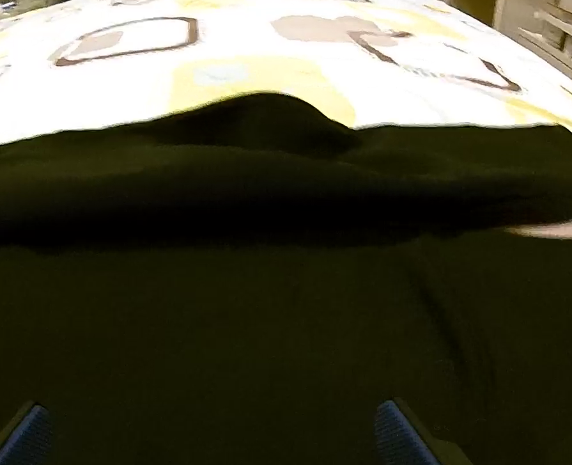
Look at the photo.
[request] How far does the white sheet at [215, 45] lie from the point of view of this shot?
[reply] 0.515 m
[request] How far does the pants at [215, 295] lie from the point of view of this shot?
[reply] 0.190 m
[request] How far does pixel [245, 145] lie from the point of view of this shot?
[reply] 0.263 m
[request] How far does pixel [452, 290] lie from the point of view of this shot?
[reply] 0.202 m
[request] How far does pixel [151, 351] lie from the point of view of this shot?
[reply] 0.163 m
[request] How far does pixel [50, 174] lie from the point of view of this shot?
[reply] 0.209 m
